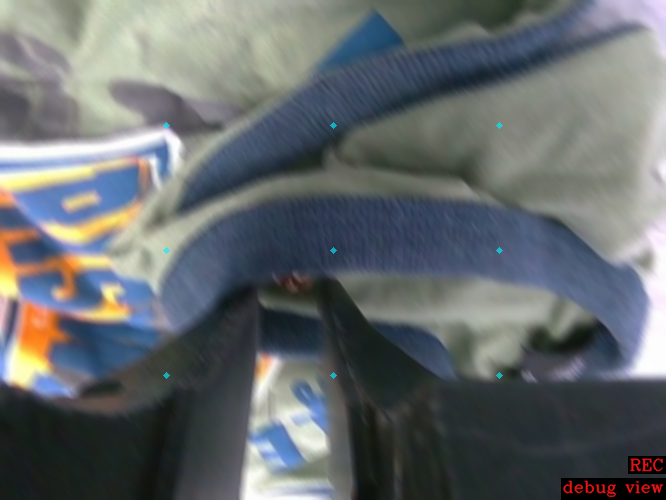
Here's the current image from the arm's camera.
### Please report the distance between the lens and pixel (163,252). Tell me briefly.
Looks like 12.4 cm.

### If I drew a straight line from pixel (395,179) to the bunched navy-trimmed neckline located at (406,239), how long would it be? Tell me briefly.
I'd say 1.3 cm.

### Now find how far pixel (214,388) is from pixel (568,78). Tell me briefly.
approx 8.3 cm

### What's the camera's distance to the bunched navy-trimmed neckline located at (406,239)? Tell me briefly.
11.0 cm or so.

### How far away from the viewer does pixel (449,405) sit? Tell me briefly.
Roughly 3.4 cm.

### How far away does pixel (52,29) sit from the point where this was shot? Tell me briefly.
9.6 cm.

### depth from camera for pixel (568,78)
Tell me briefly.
Depth: 9.7 cm.

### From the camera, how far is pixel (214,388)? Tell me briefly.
It's about 9.0 cm away.

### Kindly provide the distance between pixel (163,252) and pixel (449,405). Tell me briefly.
My estimate is 10.2 cm.

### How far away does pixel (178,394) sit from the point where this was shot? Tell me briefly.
About 7.2 cm from the camera.

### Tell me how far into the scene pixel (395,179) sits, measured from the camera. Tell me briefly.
The camera is 11.2 cm from pixel (395,179).

